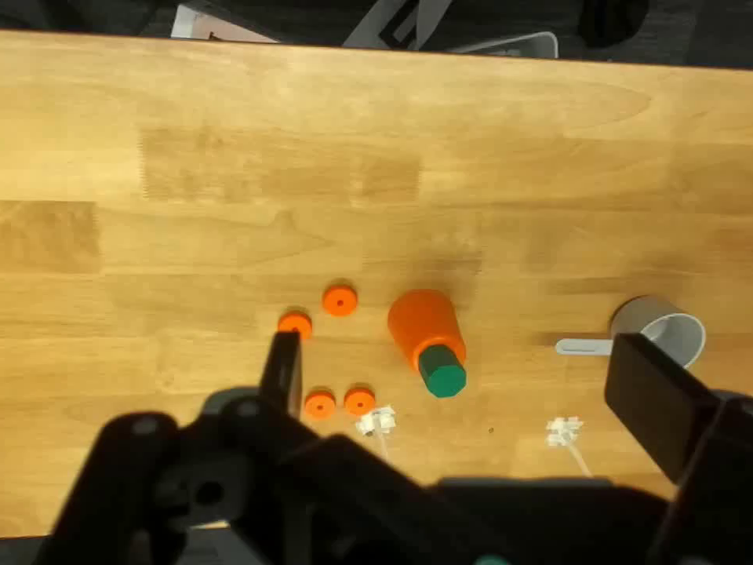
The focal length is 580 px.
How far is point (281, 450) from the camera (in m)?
0.098
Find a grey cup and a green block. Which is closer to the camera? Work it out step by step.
Grey cup: pixel (677, 337), depth ≈ 66.9 cm
Green block: pixel (445, 375), depth ≈ 53.4 cm
Depths: 53.4 < 66.9
Closer: green block
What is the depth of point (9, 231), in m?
0.558
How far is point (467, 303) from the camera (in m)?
0.653
